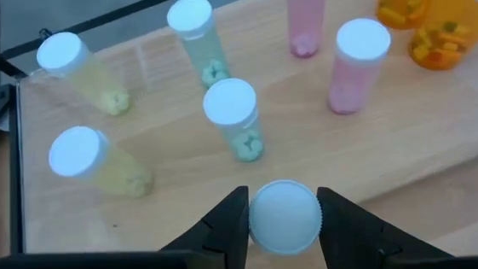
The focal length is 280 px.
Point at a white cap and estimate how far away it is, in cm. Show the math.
Pixel: (264, 217)
Endpoints: (285, 179), (285, 254)
Apparent size = 254 - 179 = 75 px
Real size ~ 2.6 cm
Depth = focal length * real size / apparent size = 280 * 2.6 / 75 = 9.7 cm
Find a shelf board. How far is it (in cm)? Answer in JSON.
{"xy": [410, 145], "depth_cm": 18.2}
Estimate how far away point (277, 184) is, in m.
0.101
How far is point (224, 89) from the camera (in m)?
0.139
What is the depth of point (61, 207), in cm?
19.2
